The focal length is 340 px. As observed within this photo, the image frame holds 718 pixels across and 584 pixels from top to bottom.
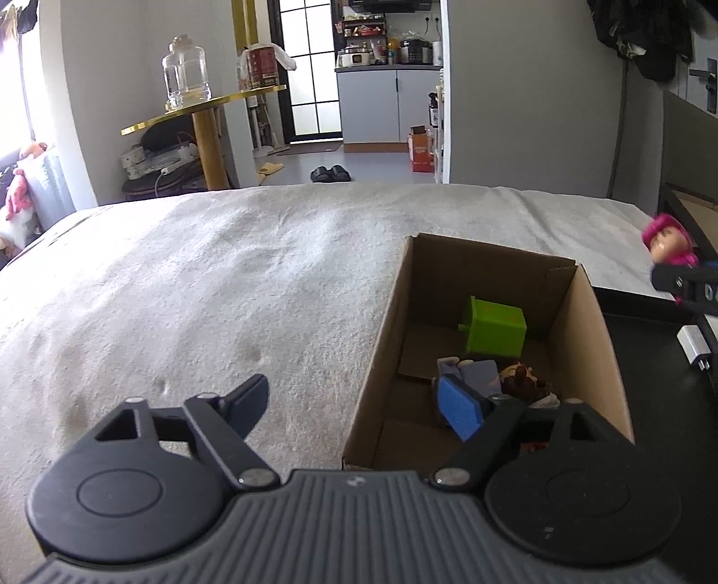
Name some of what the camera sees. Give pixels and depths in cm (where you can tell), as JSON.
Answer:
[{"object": "pink figurine", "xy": [669, 245]}, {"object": "white charger", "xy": [693, 344]}, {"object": "glass jar", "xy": [184, 72]}, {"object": "black tray", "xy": [651, 404]}, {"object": "grey-blue toy", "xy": [476, 373], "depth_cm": 20.2}, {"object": "green cube", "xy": [494, 333], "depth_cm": 22.7}]

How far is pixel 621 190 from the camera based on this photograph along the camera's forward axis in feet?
3.775

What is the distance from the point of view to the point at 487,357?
0.761 feet

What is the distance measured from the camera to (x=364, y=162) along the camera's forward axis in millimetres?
2220

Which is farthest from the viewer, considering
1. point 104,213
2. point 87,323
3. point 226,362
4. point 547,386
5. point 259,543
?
point 104,213

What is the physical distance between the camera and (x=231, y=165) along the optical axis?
1.509 meters

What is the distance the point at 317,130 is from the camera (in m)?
2.830

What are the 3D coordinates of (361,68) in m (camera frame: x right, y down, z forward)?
(0.059, -1.676, 2.013)

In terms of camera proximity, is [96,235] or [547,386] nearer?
[547,386]

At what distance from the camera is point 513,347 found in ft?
0.742

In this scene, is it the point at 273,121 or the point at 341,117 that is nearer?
the point at 341,117

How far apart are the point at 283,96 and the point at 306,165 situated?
98.8cm

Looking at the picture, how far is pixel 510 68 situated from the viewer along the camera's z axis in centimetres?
103.6

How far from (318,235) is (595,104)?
1.474 meters

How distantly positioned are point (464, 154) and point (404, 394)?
1.391 m

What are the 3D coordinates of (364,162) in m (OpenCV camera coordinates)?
(0.076, -0.954, 2.220)

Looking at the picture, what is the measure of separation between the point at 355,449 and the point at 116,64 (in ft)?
5.783

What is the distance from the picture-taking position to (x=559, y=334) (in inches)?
9.31
